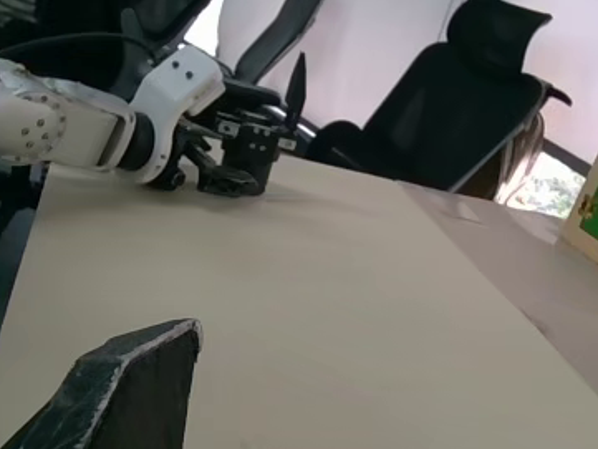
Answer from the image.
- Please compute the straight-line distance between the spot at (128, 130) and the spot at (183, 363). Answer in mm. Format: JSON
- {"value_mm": 440}
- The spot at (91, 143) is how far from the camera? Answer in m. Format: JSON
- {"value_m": 0.503}
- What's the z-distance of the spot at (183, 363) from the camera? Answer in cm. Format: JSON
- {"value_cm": 10.0}
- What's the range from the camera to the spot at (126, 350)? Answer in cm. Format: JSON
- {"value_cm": 8.3}
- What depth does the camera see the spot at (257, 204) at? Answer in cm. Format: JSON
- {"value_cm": 61.5}
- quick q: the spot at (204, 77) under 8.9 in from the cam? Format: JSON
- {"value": false}
